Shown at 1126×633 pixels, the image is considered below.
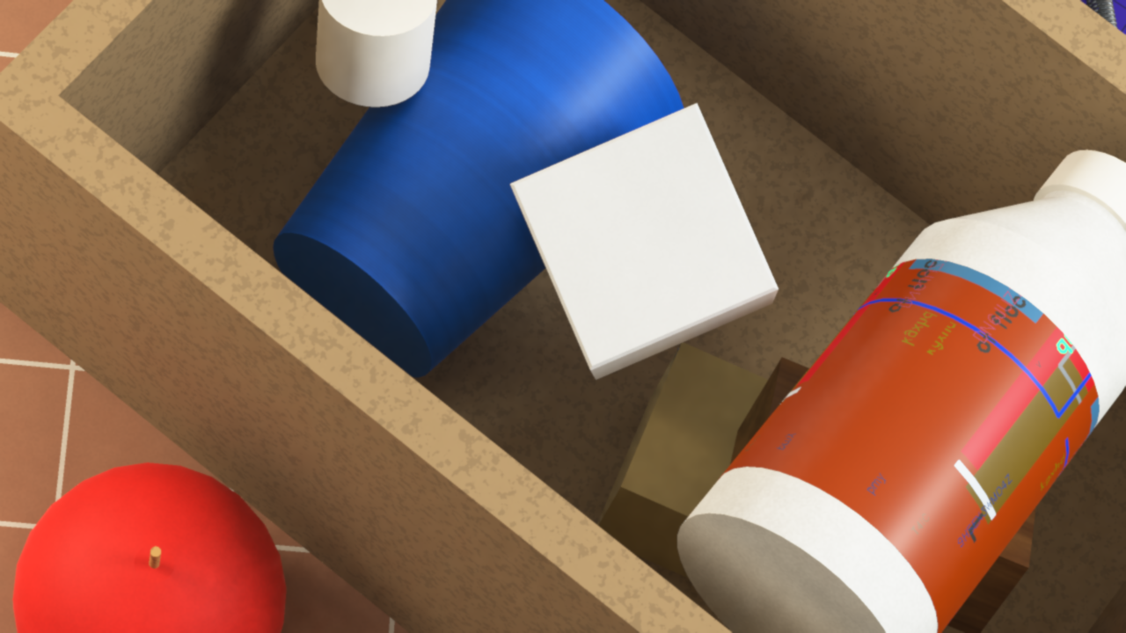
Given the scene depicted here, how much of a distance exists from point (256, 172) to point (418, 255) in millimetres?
88

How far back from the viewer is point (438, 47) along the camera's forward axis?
2.548ft

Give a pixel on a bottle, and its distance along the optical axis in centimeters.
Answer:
(926,422), 68.5 centimeters

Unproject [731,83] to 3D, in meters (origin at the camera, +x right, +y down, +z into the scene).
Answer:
(0.048, -0.066, 0.854)

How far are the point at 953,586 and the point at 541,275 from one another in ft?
0.601

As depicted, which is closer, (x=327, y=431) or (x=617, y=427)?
(x=327, y=431)

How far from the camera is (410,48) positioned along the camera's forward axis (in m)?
0.749

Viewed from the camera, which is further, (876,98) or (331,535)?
(876,98)

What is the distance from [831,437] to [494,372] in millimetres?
152

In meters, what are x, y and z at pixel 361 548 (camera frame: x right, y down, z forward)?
(-0.050, 0.058, 0.756)

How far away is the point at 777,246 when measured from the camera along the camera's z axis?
2.751ft

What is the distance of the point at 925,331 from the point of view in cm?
69.8

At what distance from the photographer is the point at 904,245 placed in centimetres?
84.5

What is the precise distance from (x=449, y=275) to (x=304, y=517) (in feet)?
0.240

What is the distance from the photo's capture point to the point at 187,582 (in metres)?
0.719

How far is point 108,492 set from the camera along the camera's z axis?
2.394 ft

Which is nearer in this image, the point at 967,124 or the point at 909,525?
the point at 909,525

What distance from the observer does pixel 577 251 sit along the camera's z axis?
71.4 cm

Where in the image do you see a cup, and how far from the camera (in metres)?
(449,166), 0.757 metres
